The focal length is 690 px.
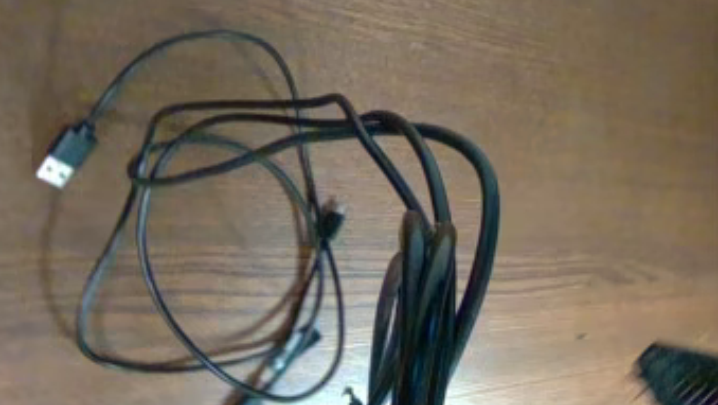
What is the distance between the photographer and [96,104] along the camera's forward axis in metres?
0.346

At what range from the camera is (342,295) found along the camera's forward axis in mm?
426

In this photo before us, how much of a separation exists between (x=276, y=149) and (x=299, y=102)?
3.2 centimetres

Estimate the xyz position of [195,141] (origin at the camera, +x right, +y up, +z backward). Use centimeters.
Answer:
(-8.5, 3.2, -37.5)

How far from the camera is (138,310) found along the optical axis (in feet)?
1.177

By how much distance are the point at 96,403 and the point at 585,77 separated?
0.428 meters

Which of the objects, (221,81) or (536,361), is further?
(536,361)

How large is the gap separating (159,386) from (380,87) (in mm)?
219

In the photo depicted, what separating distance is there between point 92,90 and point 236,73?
0.248 ft

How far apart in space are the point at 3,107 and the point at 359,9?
0.677ft

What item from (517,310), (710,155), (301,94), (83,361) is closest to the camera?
(83,361)

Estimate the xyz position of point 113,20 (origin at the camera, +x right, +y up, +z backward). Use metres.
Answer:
(-0.120, 0.089, -0.352)

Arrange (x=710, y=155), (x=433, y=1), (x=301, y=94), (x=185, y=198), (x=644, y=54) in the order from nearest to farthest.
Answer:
(x=185, y=198)
(x=301, y=94)
(x=433, y=1)
(x=644, y=54)
(x=710, y=155)

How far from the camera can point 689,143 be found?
64.4 cm

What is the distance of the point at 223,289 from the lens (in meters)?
0.384

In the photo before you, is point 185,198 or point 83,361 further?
point 185,198

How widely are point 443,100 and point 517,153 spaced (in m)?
0.080

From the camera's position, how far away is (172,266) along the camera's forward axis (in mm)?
368

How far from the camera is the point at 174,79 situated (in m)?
0.369

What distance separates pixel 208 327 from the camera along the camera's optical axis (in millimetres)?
379

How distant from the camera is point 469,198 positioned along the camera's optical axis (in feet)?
1.589

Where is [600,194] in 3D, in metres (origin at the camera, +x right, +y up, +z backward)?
(0.205, 0.007, -0.568)

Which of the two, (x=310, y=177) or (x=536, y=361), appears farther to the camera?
(x=536, y=361)
